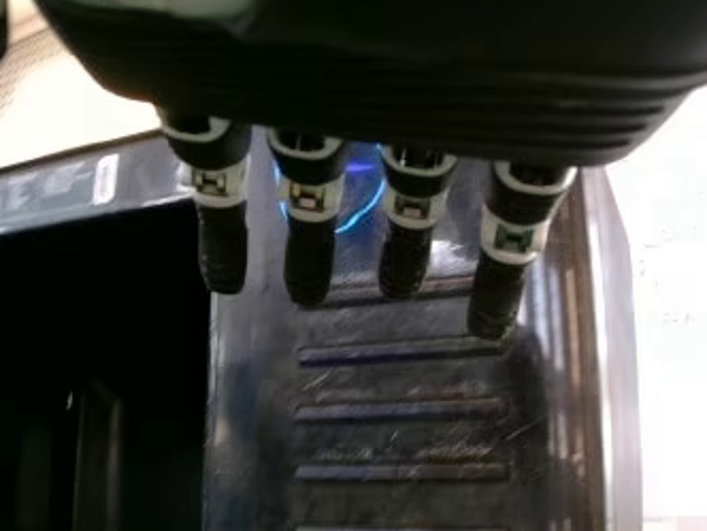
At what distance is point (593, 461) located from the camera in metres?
0.197

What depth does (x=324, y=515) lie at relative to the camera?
0.710 feet

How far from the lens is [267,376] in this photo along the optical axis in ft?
0.772

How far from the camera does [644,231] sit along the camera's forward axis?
75.3 cm

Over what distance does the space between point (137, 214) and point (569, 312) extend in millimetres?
188

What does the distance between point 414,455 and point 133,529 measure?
0.461 metres

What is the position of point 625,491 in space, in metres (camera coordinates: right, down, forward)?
(0.084, 0.069, 0.226)

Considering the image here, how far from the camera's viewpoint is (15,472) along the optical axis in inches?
21.00

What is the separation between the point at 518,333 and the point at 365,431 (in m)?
0.051

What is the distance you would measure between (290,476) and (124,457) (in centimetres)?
44.0

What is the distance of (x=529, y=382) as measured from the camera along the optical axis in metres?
0.205

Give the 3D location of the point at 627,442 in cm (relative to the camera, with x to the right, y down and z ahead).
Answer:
(8.9, 5.7, 23.9)

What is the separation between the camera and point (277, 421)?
0.230m

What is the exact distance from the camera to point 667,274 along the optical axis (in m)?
0.730

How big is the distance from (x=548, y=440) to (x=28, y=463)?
0.470 m

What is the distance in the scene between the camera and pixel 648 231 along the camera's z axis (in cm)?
75.0

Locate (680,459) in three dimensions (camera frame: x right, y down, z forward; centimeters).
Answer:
(30.5, 17.9, 67.4)
